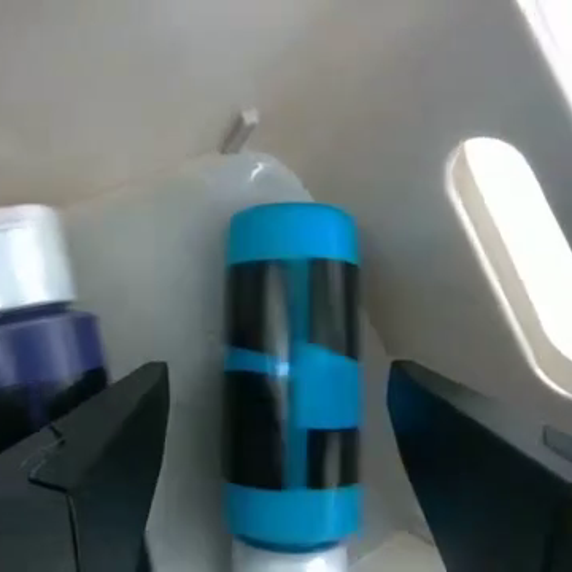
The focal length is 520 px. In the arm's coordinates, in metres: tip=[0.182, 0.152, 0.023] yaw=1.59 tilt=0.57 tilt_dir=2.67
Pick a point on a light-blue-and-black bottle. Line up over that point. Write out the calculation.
Light-blue-and-black bottle: at (294, 374)
Going straight down, the gripper lands at: (282, 381)
Offset right in the image: about -0.001 m
Offset up in the image: about 0.002 m
Image right, in the arm's axes = (cos(yaw), sin(yaw)) = (cos(1.59), sin(1.59)) = (-0.019, 1.000)
Image up, in the arm's axes = (-sin(yaw), cos(yaw)) = (-1.000, -0.019)
Move = offset right * image right + offset up * image up = -0.001 * (-0.019, 1.000) + 0.002 * (-1.000, -0.019) = (-0.002, -0.001) m
Goal = tip + move = (0.182, 0.152) + (-0.002, -0.001) = (0.180, 0.151) m
Length of the move = sqrt((-0.002)^2 + (-0.001)^2) = 0.002 m
Lined up before the move (within 0.02 m)? 0.002 < 0.02, so yes
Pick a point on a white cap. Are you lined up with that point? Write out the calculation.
White cap: at (5, 264)
Going straight down, the gripper lands at: (282, 381)
Offset right in the image: about -0.057 m
Offset up in the image: about 0.024 m
Image right, in the arm's axes = (cos(yaw), sin(yaw)) = (cos(1.59), sin(1.59)) = (-0.019, 1.000)
Image up, in the arm's axes = (-sin(yaw), cos(yaw)) = (-1.000, -0.019)
Move = offset right * image right + offset up * image up = -0.057 * (-0.019, 1.000) + 0.024 * (-1.000, -0.019) = (-0.023, -0.057) m
Goal = tip + move = (0.182, 0.152) + (-0.023, -0.057) = (0.159, 0.095) m
Length of the move = sqrt((-0.023)^2 + (-0.057)^2) = 0.061 m
Lined up (within 0.02 m)? 0.061 >= 0.02, so no
